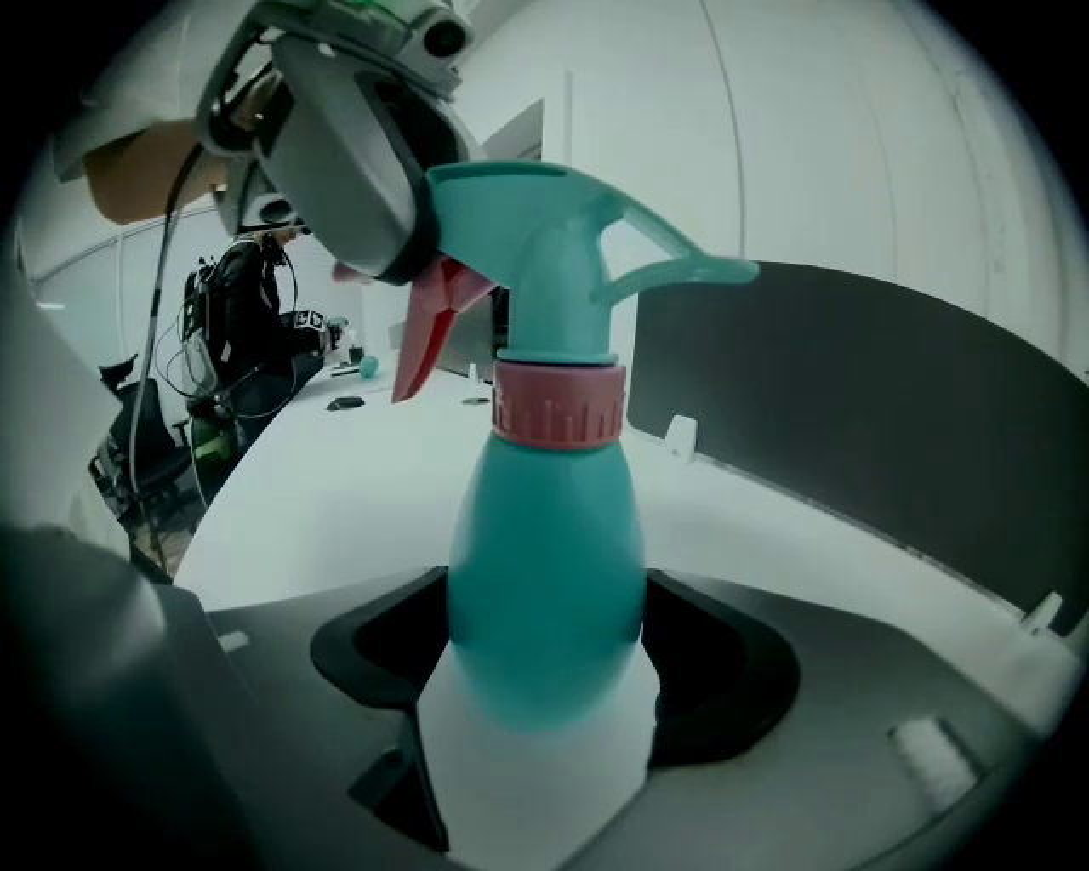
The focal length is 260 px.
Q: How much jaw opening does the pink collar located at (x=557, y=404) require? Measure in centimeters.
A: 2.3 cm
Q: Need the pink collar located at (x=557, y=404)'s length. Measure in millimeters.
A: 39 mm
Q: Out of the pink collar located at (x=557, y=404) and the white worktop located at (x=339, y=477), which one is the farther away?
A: The white worktop
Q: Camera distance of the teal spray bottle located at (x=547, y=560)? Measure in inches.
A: 2.7 in
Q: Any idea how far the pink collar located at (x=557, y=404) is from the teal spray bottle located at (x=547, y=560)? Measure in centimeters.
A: 4.4 cm
